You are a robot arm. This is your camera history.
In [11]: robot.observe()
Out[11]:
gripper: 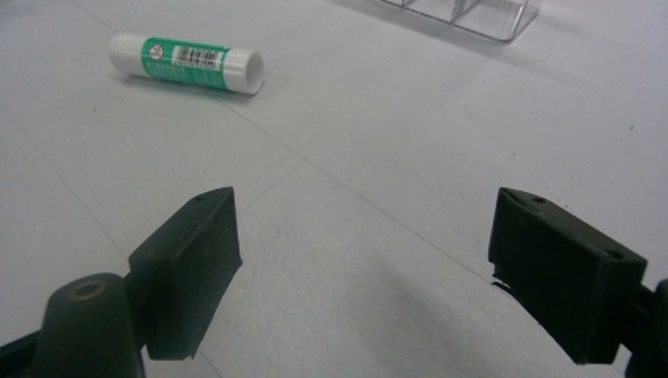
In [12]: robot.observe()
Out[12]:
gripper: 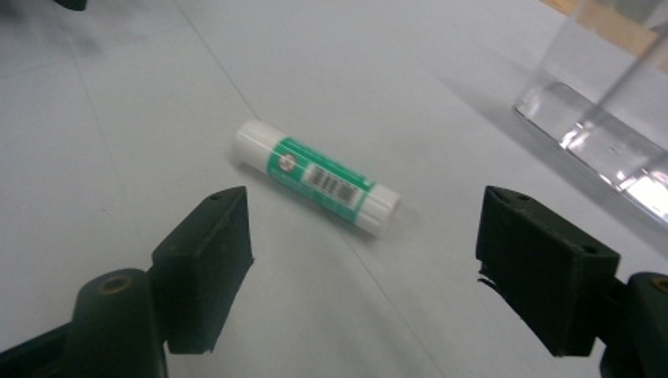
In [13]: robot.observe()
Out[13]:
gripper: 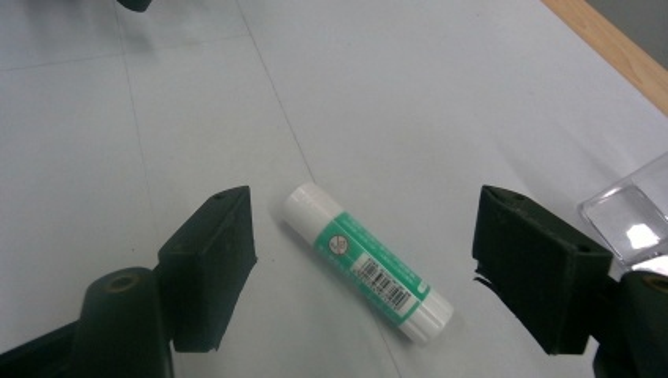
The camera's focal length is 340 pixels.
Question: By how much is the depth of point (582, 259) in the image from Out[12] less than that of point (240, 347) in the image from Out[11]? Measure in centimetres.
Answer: 6.3 cm.

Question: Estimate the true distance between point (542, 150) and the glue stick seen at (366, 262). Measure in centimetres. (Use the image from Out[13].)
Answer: About 17.3 cm.

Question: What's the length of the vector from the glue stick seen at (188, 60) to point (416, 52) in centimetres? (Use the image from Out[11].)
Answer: About 14.7 cm.

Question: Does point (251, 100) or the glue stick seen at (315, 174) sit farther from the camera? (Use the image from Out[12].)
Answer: Point (251, 100).

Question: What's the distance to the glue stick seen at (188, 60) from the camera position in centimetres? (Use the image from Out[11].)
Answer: About 20.0 cm.

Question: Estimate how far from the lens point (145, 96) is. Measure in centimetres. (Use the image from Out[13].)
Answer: About 22.2 cm.

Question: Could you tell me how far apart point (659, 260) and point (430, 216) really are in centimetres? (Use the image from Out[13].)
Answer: About 13.2 cm.

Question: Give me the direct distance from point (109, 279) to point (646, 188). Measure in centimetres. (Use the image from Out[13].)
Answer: About 24.9 cm.

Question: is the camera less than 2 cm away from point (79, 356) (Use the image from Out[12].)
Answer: No.

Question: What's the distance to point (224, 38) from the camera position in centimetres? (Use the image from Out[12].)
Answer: About 27.8 cm.

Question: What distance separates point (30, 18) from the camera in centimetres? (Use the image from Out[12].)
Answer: About 27.9 cm.

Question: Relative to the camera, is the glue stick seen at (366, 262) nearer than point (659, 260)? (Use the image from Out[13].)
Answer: Yes.

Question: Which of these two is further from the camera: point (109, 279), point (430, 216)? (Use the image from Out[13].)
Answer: Point (430, 216).

